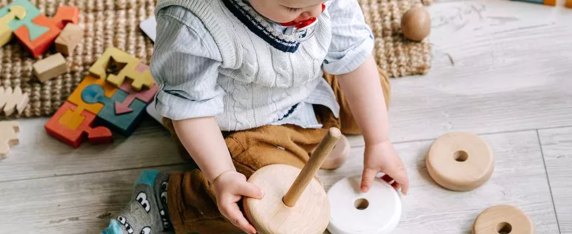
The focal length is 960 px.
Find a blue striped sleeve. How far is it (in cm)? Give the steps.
Location: (185, 67)
Opposite edges: (175, 6), (194, 116)
Size in the image = √((194 - 175)² + (116 - 6)²) = 112 px
Real size ≈ 12.6 cm
Distance = focal length · real size / size in the image = 960 · 12.6 / 112 = 108.0 cm
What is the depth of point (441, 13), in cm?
145.8
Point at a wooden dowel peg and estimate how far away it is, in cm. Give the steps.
Location: (312, 166)
Opposite edges: (286, 205), (337, 129)
Size in the image = √((337 - 286)² + (205 - 129)²) = 92 px
Real size ≈ 9.8 cm
Distance = focal length · real size / size in the image = 960 · 9.8 / 92 = 102.3 cm
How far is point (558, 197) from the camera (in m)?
1.262
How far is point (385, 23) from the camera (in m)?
1.426
